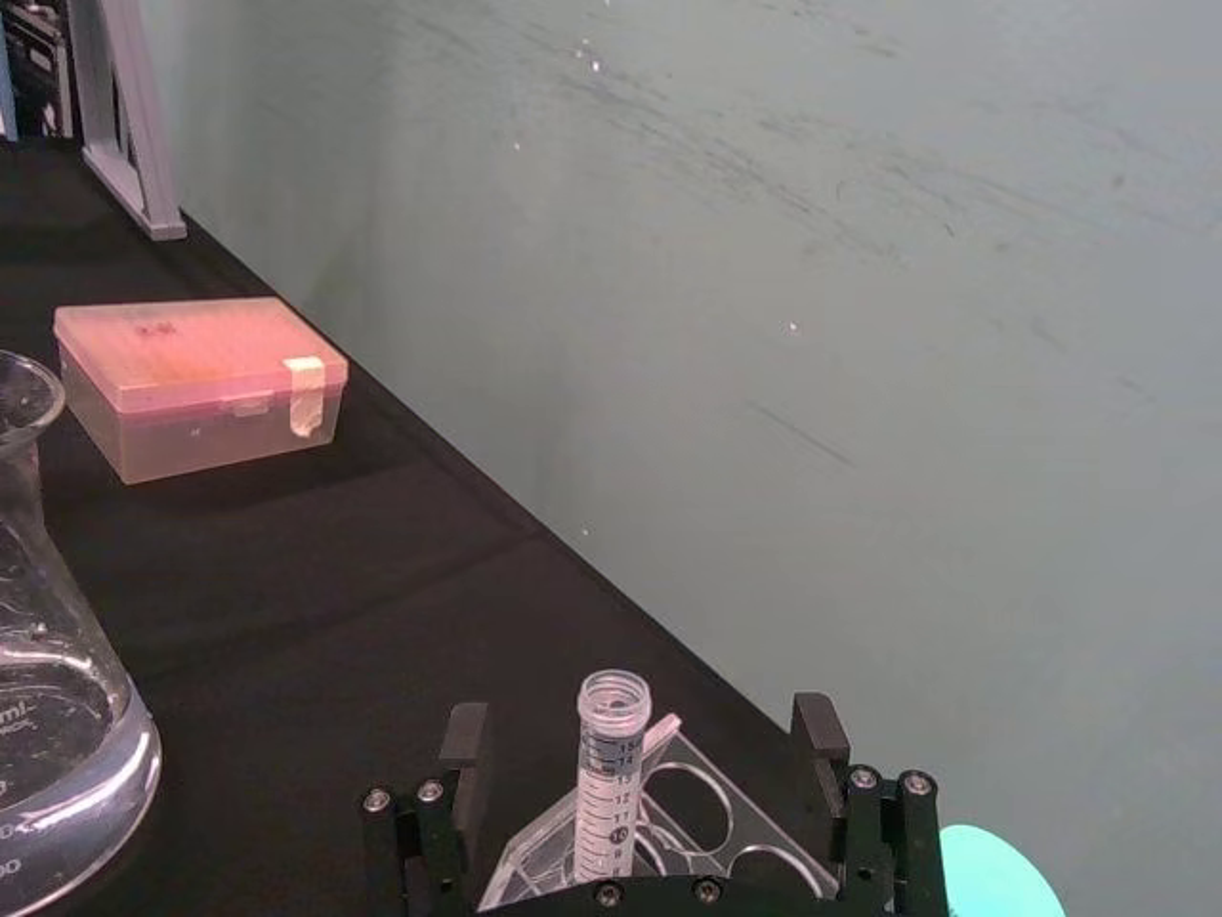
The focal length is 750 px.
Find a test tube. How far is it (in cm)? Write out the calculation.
Pixel: (613, 768)
Edges: (577, 775), (640, 777)
Size in the image = √((640 - 577)² + (777 - 775)²) = 63 px
Actual size ≈ 1.6 cm
Distance from the camera = focal length × actual size / size in the image = 750 × 1.6 / 63 = 19.0 cm
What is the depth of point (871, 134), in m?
0.62
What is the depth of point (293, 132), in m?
1.14
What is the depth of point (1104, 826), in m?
0.63
